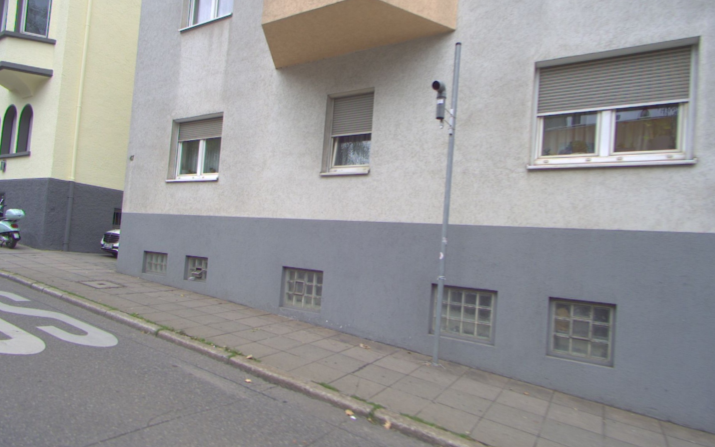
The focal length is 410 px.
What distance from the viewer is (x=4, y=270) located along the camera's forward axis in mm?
8576

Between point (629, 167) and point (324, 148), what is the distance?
4.39m

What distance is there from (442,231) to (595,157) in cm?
208

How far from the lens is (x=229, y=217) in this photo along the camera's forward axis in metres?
8.09

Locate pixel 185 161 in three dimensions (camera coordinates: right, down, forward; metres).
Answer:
(-4.02, -1.39, 9.55)

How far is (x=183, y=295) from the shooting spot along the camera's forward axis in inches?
315

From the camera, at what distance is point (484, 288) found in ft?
18.0

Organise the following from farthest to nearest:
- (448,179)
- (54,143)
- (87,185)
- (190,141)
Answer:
1. (87,185)
2. (54,143)
3. (190,141)
4. (448,179)

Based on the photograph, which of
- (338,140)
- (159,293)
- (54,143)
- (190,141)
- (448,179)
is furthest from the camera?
(54,143)

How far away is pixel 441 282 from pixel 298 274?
109 inches

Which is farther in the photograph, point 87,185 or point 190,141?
point 87,185

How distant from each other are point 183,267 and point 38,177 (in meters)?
7.83

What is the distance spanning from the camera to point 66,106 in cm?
1266

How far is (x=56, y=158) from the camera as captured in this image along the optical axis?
12.4 metres

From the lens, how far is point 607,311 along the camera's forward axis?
4843 mm

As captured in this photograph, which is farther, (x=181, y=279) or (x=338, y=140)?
(x=181, y=279)

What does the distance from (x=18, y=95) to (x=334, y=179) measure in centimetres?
1363

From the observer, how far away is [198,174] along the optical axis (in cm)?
888

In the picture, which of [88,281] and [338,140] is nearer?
[338,140]

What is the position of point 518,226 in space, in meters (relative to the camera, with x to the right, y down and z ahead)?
(2.09, 0.04, 5.36)

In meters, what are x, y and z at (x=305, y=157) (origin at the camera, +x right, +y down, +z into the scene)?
(-0.92, -1.12, 7.24)

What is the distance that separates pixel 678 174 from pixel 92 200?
49.0 ft

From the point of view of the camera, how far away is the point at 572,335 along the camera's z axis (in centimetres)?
497
